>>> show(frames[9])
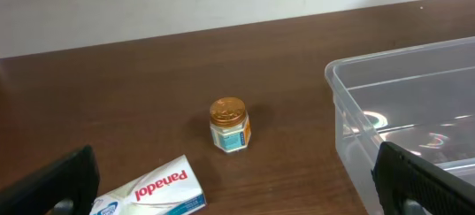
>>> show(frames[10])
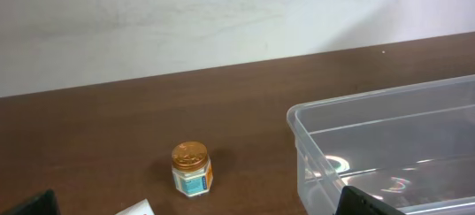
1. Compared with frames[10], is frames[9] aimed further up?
No.
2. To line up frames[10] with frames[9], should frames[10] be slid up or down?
Up.
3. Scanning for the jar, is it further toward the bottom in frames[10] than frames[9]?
Yes.
